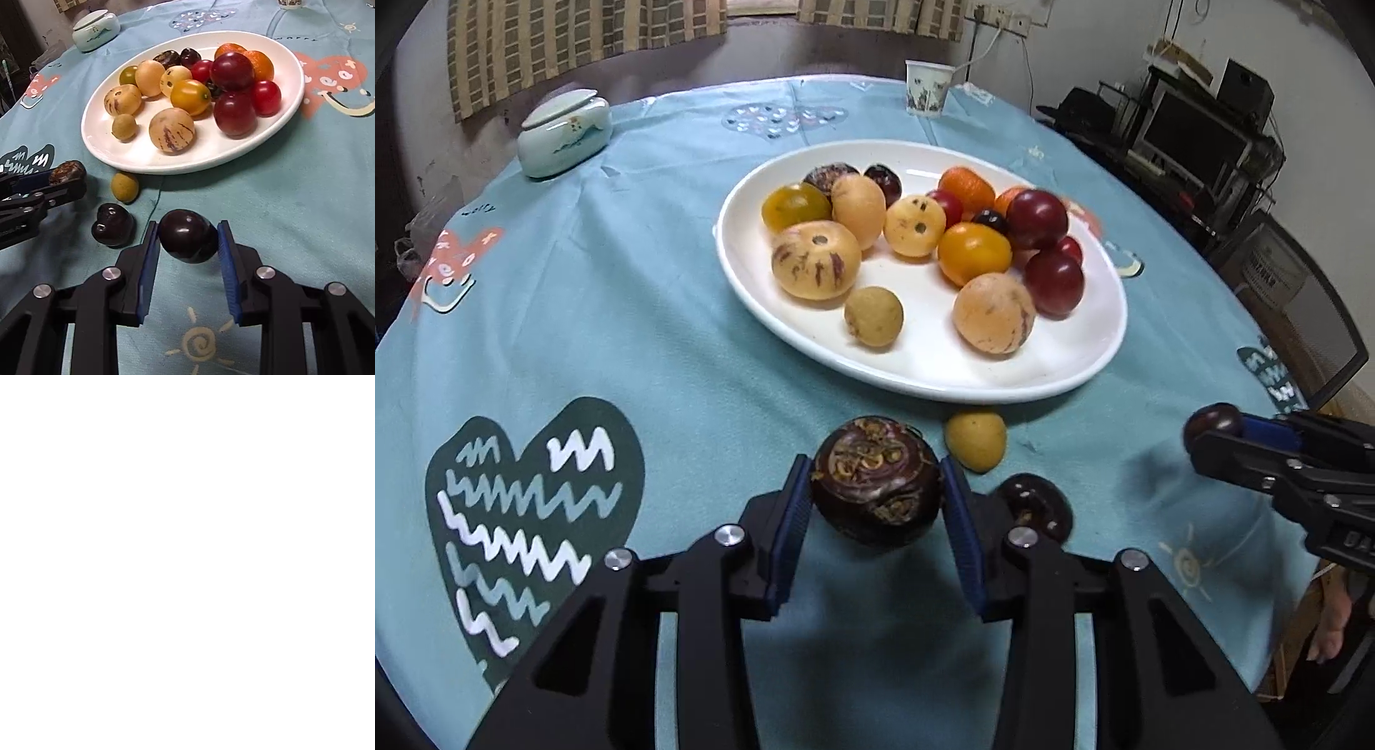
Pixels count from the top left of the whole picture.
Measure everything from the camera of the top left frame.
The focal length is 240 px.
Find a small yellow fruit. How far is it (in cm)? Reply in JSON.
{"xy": [123, 187], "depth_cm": 19.9}
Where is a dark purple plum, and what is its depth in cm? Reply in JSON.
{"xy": [188, 235], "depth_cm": 11.0}
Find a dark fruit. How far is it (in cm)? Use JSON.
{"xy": [113, 231], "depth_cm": 17.1}
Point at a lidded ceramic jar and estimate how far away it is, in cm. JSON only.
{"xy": [95, 28], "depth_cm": 50.1}
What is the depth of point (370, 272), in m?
0.112
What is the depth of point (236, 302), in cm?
6.9
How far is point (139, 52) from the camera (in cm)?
42.7
